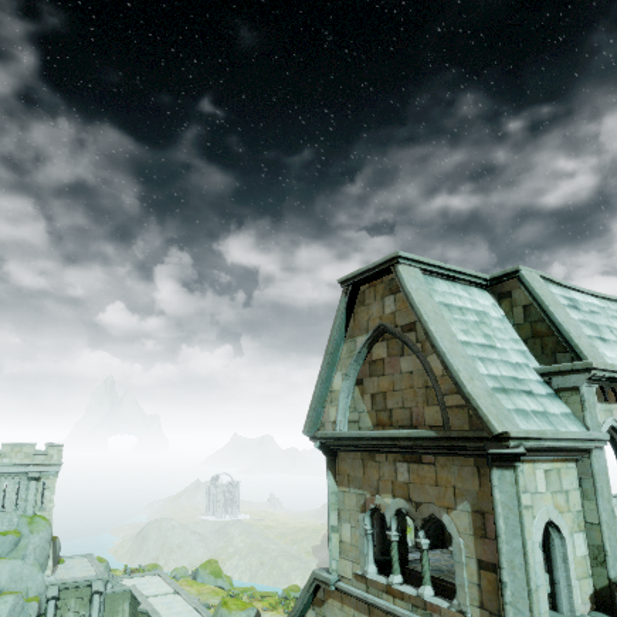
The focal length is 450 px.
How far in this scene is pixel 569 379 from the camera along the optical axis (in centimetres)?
1130

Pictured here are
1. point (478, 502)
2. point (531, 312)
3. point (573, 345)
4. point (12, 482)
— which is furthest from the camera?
point (12, 482)

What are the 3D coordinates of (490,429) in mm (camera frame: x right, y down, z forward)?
(3438, 2364, 9048)

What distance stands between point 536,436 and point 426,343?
298 centimetres

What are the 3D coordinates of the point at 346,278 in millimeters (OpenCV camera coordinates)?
(1031, -791, 13270)

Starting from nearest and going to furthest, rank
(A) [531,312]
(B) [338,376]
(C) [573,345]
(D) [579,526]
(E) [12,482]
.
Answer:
(D) [579,526] → (C) [573,345] → (A) [531,312] → (B) [338,376] → (E) [12,482]

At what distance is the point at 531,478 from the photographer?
9888 mm

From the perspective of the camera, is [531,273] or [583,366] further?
[531,273]

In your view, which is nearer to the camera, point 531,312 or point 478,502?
point 478,502

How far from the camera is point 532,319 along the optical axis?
12571 millimetres

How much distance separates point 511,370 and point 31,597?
3939 cm

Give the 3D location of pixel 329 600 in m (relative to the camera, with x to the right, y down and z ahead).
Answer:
(0.59, 8.60, 12.97)

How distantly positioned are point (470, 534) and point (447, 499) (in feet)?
2.66

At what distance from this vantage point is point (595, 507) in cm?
1045

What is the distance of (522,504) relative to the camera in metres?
9.18

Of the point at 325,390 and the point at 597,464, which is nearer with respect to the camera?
the point at 597,464

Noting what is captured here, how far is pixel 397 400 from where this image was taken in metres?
12.0

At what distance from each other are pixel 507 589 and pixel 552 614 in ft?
5.78

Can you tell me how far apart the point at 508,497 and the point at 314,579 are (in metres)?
7.03

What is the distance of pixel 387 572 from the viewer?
1380 cm

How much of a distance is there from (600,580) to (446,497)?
137 inches

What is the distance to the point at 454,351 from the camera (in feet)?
33.9

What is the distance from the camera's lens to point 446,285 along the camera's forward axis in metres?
12.6
